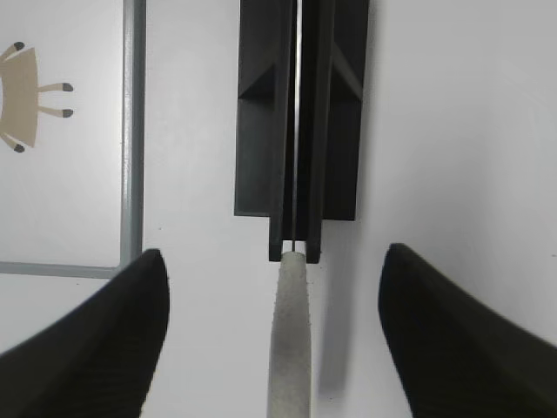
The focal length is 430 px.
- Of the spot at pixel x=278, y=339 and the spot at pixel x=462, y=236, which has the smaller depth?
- It looks like the spot at pixel x=278, y=339 is nearer.
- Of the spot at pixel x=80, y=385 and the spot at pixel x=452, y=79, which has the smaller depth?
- It looks like the spot at pixel x=80, y=385 is nearer.
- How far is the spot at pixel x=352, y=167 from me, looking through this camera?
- Estimated at 0.270 m.
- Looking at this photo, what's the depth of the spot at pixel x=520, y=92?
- 0.264 m from the camera.
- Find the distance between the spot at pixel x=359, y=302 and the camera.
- Estimated at 0.286 m.
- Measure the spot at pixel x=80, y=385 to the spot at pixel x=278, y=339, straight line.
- About 0.107 m apart.
